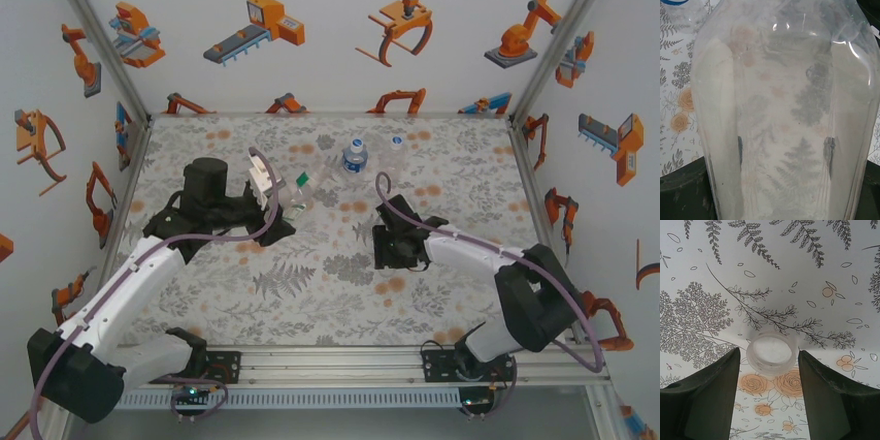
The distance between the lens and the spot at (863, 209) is 7.1 centimeters.
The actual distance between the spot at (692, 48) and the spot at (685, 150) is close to 17.6 centimeters.
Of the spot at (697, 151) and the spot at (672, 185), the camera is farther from the spot at (697, 151).
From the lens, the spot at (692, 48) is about 40.0 centimeters away.
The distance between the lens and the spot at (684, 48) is 40.1 centimeters.
